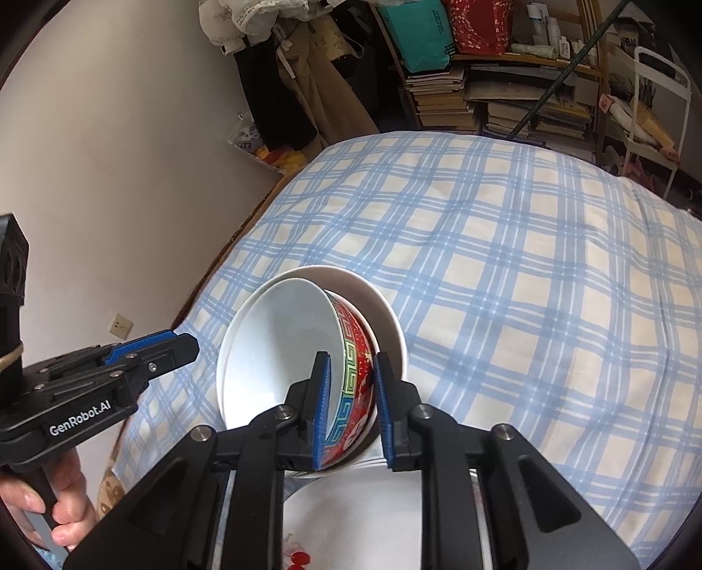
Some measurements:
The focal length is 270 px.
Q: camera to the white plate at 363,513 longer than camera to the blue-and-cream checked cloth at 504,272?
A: No
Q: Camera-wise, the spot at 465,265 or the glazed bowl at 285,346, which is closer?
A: The glazed bowl at 285,346
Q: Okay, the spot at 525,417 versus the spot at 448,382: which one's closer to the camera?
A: The spot at 525,417
